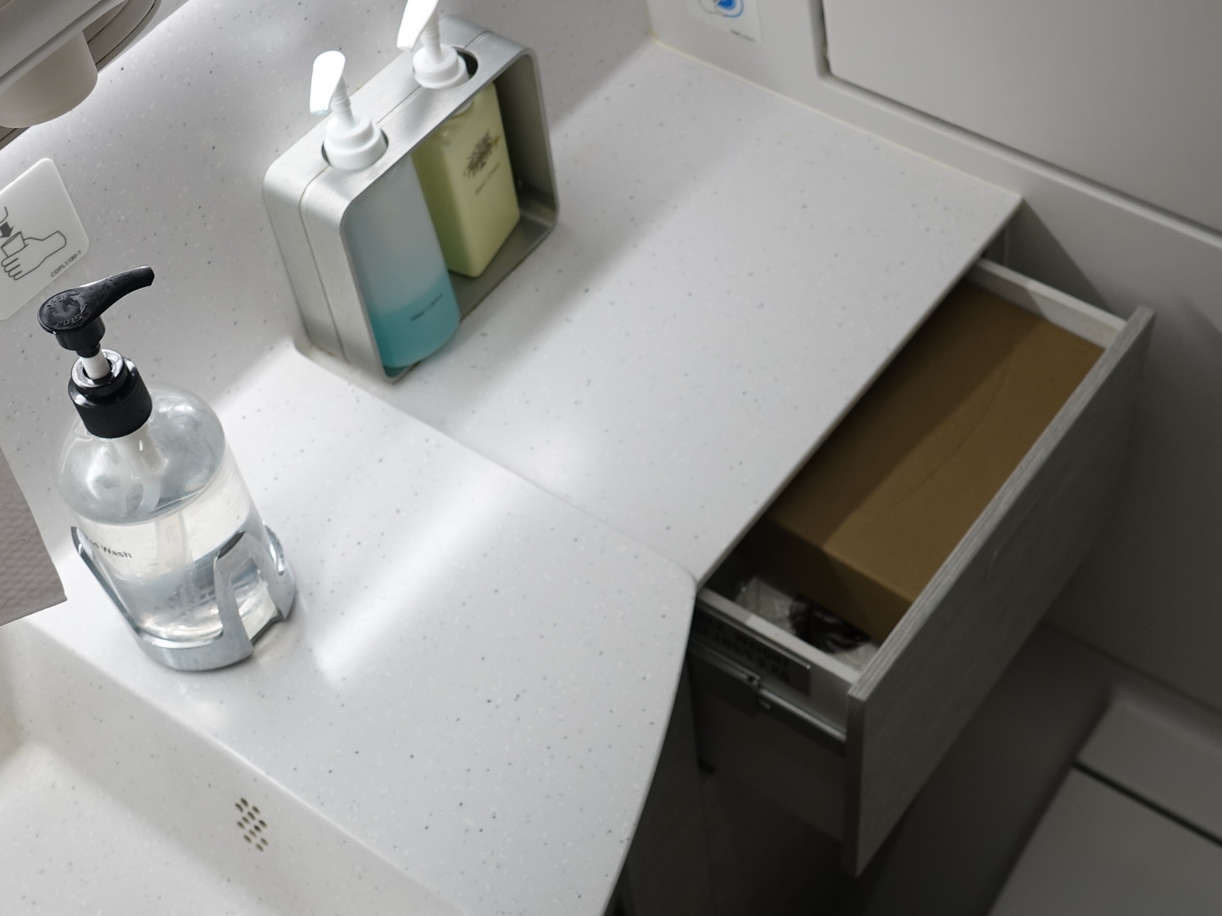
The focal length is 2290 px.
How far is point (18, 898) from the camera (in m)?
1.050
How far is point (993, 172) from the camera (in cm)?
118.2
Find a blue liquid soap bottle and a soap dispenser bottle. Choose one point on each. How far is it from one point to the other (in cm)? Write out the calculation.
Blue liquid soap bottle: at (386, 232), depth ≈ 106.3 cm
Soap dispenser bottle: at (162, 497), depth ≈ 95.5 cm
Offset across the image ≈ 14.7 cm
Depth offset = 106.3 − 95.5 = 10.8 cm
Distance = √(offset across the image² + depth offset²) = √(14.7² + 10.8²) = 18.2 cm
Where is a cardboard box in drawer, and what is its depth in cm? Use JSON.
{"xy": [918, 459], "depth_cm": 110.5}
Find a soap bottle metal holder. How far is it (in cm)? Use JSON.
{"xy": [406, 126], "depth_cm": 104.9}
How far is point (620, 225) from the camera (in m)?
1.184
